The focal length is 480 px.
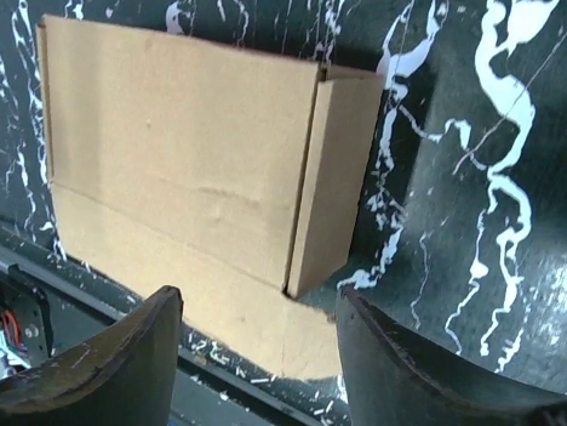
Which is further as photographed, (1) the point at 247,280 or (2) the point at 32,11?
(2) the point at 32,11

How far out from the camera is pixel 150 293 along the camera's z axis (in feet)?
0.847

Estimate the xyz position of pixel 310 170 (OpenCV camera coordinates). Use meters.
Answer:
(0.010, -0.016, 0.178)

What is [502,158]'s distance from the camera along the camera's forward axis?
18.9 centimetres

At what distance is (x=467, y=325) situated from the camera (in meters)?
0.214

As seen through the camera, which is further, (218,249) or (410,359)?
(218,249)

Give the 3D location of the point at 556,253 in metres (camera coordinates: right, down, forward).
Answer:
(0.106, 0.016, 0.186)

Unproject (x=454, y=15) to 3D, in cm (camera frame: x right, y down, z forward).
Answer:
(6.5, -7.5, 18.7)

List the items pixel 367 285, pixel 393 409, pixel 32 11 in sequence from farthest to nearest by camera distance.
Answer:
pixel 32 11 > pixel 367 285 > pixel 393 409

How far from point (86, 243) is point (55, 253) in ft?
0.502

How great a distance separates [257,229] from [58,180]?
149 mm

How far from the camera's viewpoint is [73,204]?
27.6 cm

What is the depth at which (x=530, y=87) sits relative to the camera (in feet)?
0.586

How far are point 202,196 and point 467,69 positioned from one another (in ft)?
0.392

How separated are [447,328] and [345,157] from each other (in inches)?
3.70

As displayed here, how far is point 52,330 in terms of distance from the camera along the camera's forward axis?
1.462 feet

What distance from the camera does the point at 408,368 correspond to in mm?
83

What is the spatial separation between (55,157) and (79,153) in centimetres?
2.6

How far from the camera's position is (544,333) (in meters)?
0.196

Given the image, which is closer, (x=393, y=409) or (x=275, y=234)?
(x=393, y=409)

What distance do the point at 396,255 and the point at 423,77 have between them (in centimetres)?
8.0

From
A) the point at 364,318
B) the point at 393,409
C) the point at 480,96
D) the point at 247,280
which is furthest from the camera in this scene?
the point at 247,280

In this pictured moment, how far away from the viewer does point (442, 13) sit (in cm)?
18.9
